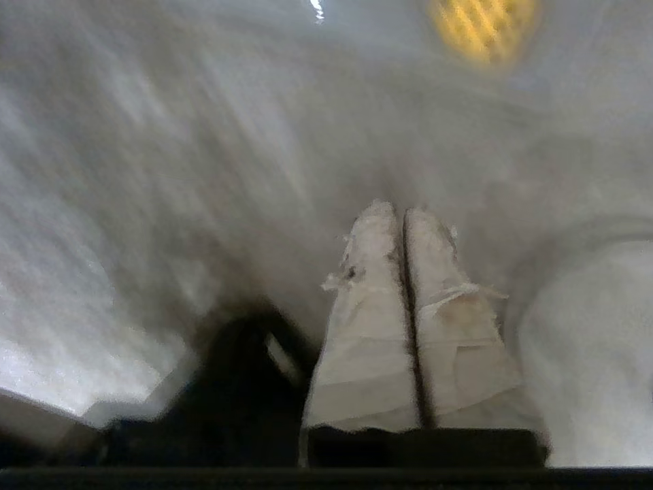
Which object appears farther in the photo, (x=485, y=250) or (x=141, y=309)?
(x=141, y=309)

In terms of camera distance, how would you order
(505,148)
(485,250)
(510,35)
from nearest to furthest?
(510,35) < (505,148) < (485,250)

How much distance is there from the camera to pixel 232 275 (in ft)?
1.841

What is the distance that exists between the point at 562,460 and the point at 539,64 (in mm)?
569

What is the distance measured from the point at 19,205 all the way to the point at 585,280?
2.227ft

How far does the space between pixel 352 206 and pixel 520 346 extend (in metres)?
0.267

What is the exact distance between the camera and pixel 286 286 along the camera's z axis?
0.549 meters

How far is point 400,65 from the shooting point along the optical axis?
0.358 meters

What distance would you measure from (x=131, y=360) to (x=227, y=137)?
48.0cm

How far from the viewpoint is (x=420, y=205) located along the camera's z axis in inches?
16.88

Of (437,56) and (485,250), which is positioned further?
(485,250)

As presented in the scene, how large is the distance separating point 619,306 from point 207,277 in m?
0.482

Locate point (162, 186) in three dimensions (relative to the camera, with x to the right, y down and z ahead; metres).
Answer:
(-0.181, -0.065, 0.503)

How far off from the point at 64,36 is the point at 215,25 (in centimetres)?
15.4

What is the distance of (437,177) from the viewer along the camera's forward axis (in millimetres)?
407

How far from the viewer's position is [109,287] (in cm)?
64.2

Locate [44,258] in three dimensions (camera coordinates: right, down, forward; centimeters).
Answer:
(-38.9, 2.0, 63.8)

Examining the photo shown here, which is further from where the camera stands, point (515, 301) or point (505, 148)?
point (515, 301)

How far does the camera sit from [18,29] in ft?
1.422

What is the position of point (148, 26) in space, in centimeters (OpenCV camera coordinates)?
(-15.5, -19.2, 39.7)

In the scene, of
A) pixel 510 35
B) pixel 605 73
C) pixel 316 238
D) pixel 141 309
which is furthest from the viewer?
pixel 141 309

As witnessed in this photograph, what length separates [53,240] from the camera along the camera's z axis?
610mm

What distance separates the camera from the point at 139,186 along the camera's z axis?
0.512 m
